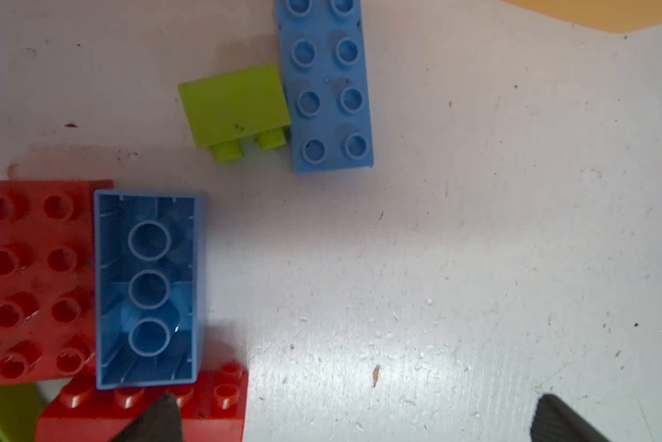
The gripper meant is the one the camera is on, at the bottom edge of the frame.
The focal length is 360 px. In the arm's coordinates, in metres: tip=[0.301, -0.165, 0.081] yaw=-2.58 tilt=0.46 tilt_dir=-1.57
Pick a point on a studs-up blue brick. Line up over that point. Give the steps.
Studs-up blue brick: at (325, 77)
Where the gripper would land: (311, 319)
Gap right in the image: about 0.003 m
Gap up in the image: about 0.095 m
Image right, in the arm's axes = (cos(yaw), sin(yaw)) = (cos(-2.58), sin(-2.58)) = (-0.846, -0.533)
Image up, in the arm's axes = (-sin(yaw), cos(yaw)) = (0.533, -0.846)
Move = gap right * image right + gap up * image up = 0.003 * (-0.846, -0.533) + 0.095 * (0.533, -0.846) = (0.048, -0.082) m
Target = tip + move = (0.301, -0.165) + (0.048, -0.082) = (0.349, -0.247) m
Distance to move = sqrt(0.048^2 + (-0.082)^2) = 0.095 m
Lined up before the move (within 0.02 m)? 0.095 >= 0.02, so no
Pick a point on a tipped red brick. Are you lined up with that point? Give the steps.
Tipped red brick: at (212, 433)
Where the gripper would land: (311, 319)
Gap right in the image: about -0.040 m
Gap up in the image: about -0.024 m
Image right, in the arm's axes = (cos(yaw), sin(yaw)) = (cos(-2.58), sin(-2.58)) = (-0.846, -0.533)
Image up, in the arm's axes = (-sin(yaw), cos(yaw)) = (0.533, -0.846)
Move = gap right * image right + gap up * image up = -0.040 * (-0.846, -0.533) + (-0.024) * (0.533, -0.846) = (0.021, 0.042) m
Target = tip + move = (0.301, -0.165) + (0.021, 0.042) = (0.322, -0.123) m
Distance to move = sqrt(0.021^2 + 0.042^2) = 0.047 m
Lined up (within 0.02 m)? 0.047 >= 0.02, so no
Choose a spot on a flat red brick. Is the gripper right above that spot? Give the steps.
Flat red brick: at (30, 279)
Where the gripper would land: (311, 319)
Gap right in the image: about -0.096 m
Gap up in the image: about 0.028 m
Image right, in the arm's axes = (cos(yaw), sin(yaw)) = (cos(-2.58), sin(-2.58)) = (-0.846, -0.533)
Image up, in the arm's axes = (-sin(yaw), cos(yaw)) = (0.533, -0.846)
Move = gap right * image right + gap up * image up = -0.096 * (-0.846, -0.533) + 0.028 * (0.533, -0.846) = (0.096, 0.027) m
Target = tip + move = (0.301, -0.165) + (0.096, 0.027) = (0.397, -0.138) m
Distance to move = sqrt(0.096^2 + 0.027^2) = 0.100 m
Lined up (within 0.02 m)? 0.100 >= 0.02, so no
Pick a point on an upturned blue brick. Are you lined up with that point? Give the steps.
Upturned blue brick: at (149, 285)
Where the gripper would land: (311, 319)
Gap right in the image: about -0.061 m
Gap up in the image: about 0.024 m
Image right, in the arm's axes = (cos(yaw), sin(yaw)) = (cos(-2.58), sin(-2.58)) = (-0.846, -0.533)
Image up, in the arm's axes = (-sin(yaw), cos(yaw)) = (0.533, -0.846)
Move = gap right * image right + gap up * image up = -0.061 * (-0.846, -0.533) + 0.024 * (0.533, -0.846) = (0.064, 0.012) m
Target = tip + move = (0.301, -0.165) + (0.064, 0.012) = (0.365, -0.153) m
Distance to move = sqrt(0.064^2 + 0.012^2) = 0.065 m
Lined up (within 0.02 m)? 0.065 >= 0.02, so no
